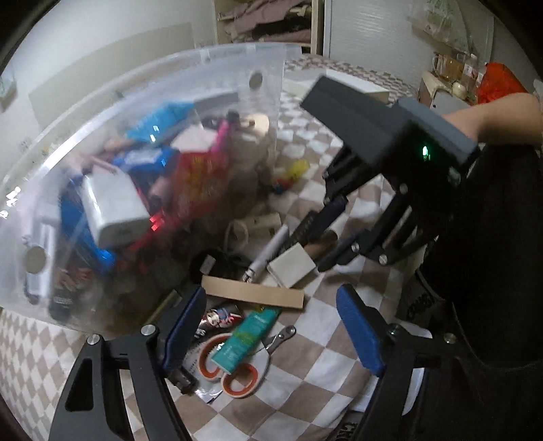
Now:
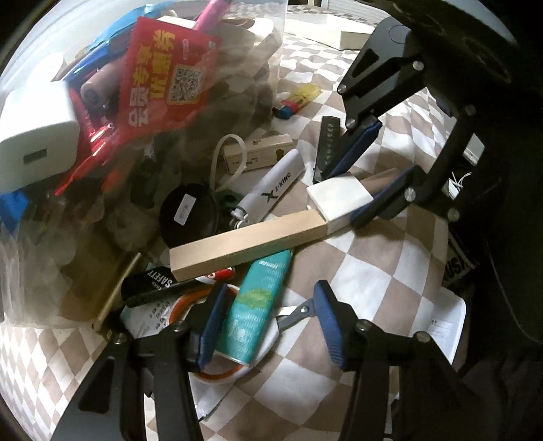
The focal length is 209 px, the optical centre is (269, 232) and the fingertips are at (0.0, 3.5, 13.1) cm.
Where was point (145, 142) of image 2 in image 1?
[185, 224]
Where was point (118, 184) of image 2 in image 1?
[166, 248]
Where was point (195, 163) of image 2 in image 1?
[214, 232]
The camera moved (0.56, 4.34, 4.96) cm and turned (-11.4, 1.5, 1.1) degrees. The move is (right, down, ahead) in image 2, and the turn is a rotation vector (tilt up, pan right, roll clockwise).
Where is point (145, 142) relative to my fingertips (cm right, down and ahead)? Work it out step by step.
Same point in image 1: (185, 224)
Lens distortion: too large to triangulate
Estimated depth ≈ 11.9 cm
Right of the camera ≈ -8.7 cm
Down from the camera ≈ -6.3 cm
Offset = (right, down, depth) − fingertips = (-8.7, -6.3, 11.9) − (0.0, 3.5, 13.1) = (-8.7, -9.8, -1.2) cm
Between the fingers? no
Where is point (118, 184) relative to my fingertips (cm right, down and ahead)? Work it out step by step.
Same point in image 1: (166, 248)
Lens distortion: too large to triangulate
Estimated depth ≈ 11.8 cm
Right of the camera ≈ -10.7 cm
Down from the camera ≈ -3.4 cm
Offset = (right, down, depth) − fingertips = (-10.7, -3.4, 11.8) − (0.0, 3.5, 13.1) = (-10.7, -6.9, -1.3) cm
Between the fingers? no
